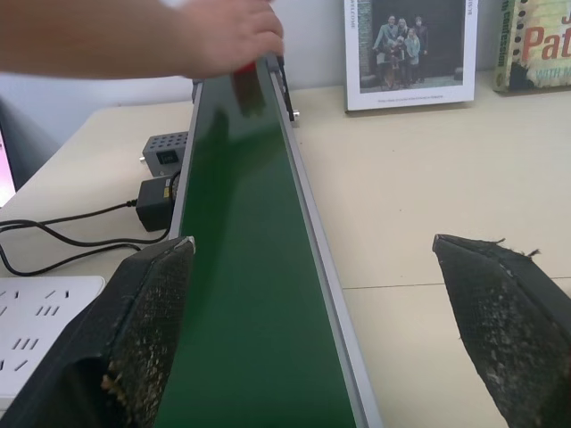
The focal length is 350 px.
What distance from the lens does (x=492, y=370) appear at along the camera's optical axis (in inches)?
2.99

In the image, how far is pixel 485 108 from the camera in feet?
1.510

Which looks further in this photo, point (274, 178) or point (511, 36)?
point (511, 36)

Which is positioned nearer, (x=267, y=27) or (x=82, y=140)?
(x=267, y=27)

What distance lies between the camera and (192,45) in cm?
31.3

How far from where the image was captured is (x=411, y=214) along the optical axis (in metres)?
0.319

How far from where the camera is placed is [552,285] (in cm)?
6.6

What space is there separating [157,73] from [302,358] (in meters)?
0.272

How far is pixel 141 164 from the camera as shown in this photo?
0.461 meters

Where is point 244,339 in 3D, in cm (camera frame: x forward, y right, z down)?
(16.7, -1.9, 5.9)

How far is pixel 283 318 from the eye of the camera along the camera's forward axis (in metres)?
0.173

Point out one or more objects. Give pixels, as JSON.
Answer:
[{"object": "block", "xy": [243, 67]}]

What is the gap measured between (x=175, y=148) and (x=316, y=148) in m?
0.169

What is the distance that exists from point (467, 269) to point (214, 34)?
1.069 feet

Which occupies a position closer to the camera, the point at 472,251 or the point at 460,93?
the point at 472,251

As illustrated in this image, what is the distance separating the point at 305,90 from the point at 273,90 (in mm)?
181

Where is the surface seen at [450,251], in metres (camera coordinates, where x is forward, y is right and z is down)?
(0.093, 0.044, 0.009)

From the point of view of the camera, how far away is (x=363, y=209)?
1.088ft
